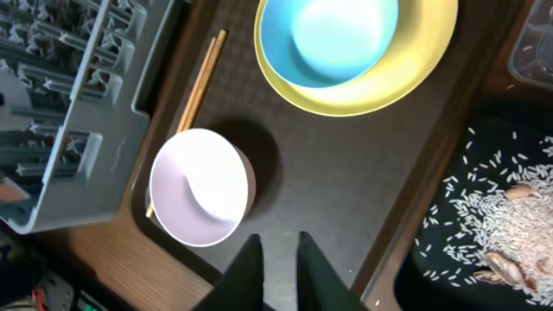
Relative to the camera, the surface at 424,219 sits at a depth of 25.3 centimetres.
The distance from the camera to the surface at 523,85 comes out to 22.9 centimetres.
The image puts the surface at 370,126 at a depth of 27.1 centimetres.
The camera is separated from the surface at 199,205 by 33.8 centimetres.
